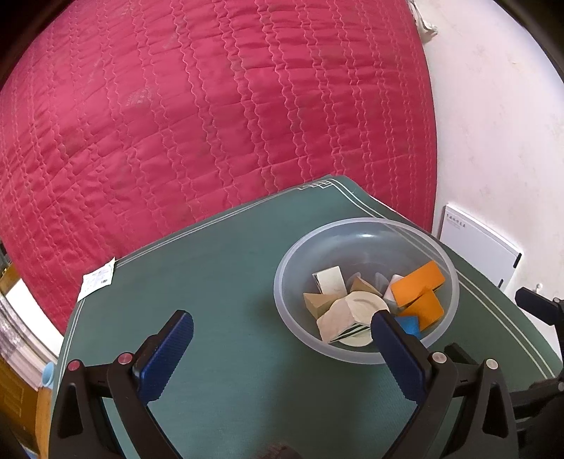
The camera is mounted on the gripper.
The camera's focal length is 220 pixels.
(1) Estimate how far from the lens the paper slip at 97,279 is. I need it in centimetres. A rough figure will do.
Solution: Maybe 41 cm.
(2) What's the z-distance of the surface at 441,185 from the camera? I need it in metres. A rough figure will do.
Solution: Estimated at 0.69 m.
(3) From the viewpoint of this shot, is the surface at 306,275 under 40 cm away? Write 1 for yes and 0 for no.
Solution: 1
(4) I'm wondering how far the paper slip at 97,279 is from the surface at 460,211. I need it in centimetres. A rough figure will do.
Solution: About 124 cm, straight-line.
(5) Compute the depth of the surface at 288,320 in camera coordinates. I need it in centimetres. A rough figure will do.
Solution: 21 cm, roughly.
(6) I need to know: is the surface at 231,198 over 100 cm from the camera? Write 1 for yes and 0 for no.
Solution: 0
